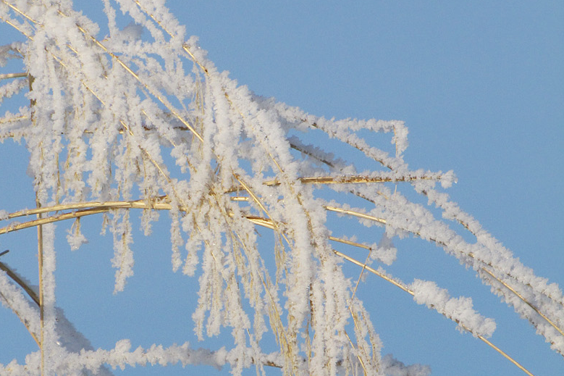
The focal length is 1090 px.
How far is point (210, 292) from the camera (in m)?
0.523
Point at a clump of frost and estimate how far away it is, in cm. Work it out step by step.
Location: (453, 308)
Edges: (413, 283), (494, 332)
Size in the image = √((494 − 413)² + (332 − 283)²) = 95 px
Actual size ≈ 4.3 cm
Depth = focal length × actual size / size in the image = 1090 × 4.3 / 95 = 49.3 cm
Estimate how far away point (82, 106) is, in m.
0.552
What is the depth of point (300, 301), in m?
0.478
